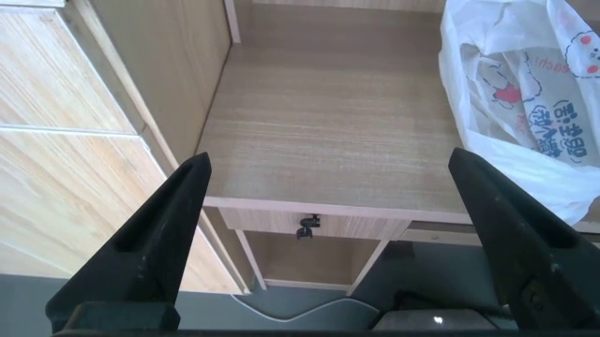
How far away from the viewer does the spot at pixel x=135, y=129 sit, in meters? 0.306 meters.
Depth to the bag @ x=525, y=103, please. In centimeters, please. 48.7 centimeters.
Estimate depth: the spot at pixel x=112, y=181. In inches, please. 15.3 inches.
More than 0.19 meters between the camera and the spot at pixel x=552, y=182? Yes.
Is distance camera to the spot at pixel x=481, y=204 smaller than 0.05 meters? No.
